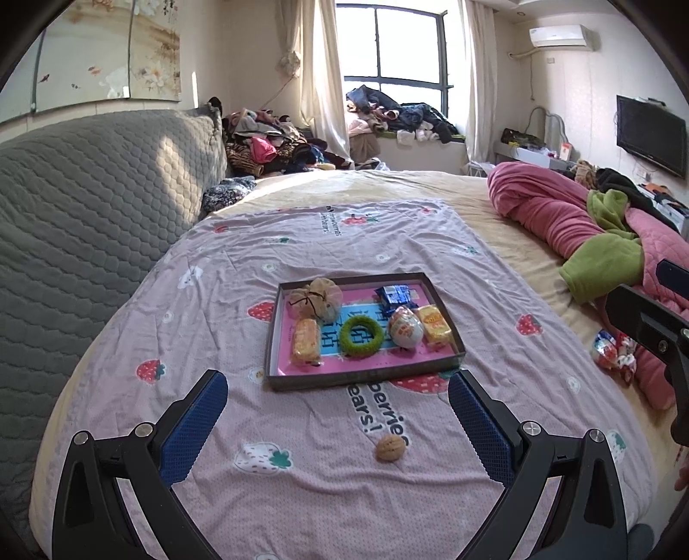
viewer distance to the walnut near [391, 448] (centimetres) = 26.6
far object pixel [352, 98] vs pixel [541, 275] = pixel [352, 98]
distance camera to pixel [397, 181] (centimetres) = 131.0
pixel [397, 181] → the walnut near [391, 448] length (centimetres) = 133.1
